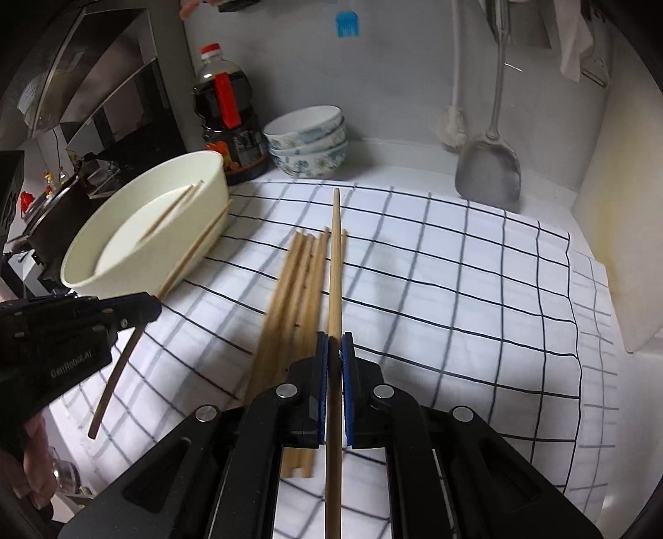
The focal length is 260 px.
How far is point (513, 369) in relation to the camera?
0.159 metres

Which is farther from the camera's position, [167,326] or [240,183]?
[240,183]

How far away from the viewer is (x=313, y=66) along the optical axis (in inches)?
11.53

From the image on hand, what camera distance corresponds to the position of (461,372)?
0.168 m

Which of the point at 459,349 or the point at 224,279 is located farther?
the point at 224,279

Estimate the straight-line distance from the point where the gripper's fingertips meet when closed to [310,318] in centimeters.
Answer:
8.4

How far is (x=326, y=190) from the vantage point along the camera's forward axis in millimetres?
312

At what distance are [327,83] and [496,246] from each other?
341mm

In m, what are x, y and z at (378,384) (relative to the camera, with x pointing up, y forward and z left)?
(-0.035, 0.082, -0.016)

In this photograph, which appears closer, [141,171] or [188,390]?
[188,390]

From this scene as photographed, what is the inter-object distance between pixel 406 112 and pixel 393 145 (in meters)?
0.061

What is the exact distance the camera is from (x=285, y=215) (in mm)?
308

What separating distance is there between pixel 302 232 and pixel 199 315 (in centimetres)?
14.5

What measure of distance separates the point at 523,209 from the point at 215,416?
419 mm

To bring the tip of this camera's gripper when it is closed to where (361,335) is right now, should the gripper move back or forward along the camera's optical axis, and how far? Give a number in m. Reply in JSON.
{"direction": "forward", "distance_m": 0.070}

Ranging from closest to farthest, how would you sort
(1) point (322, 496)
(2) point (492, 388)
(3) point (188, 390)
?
(1) point (322, 496) → (2) point (492, 388) → (3) point (188, 390)

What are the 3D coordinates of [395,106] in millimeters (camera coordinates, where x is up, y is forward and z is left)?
(268, 312, -95)

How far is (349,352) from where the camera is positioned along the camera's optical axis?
0.101m

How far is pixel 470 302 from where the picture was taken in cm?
20.5

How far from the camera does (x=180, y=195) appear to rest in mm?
345

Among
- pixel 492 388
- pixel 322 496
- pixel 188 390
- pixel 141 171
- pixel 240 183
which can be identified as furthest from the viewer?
pixel 141 171

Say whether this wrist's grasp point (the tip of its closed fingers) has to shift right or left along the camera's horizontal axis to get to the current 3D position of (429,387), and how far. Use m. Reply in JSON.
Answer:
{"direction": "right", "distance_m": 0.069}

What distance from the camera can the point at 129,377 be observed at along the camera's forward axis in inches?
7.19

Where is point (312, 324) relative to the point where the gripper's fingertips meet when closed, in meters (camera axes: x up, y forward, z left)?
(0.003, 0.078, 0.018)

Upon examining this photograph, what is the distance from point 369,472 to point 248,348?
0.444 ft

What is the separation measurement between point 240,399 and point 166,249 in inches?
6.21

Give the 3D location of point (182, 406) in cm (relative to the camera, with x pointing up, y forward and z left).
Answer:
(-10.2, 16.7, 12.5)
